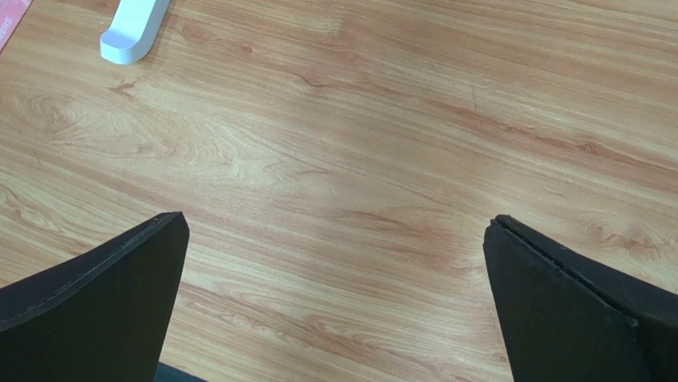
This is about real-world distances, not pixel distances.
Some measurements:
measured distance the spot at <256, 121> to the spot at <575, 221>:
0.245 meters
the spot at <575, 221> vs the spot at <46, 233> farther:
The spot at <46, 233>
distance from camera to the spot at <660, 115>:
0.351 meters
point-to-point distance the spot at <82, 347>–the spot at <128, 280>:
0.021 meters
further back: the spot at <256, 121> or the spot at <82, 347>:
The spot at <256, 121>
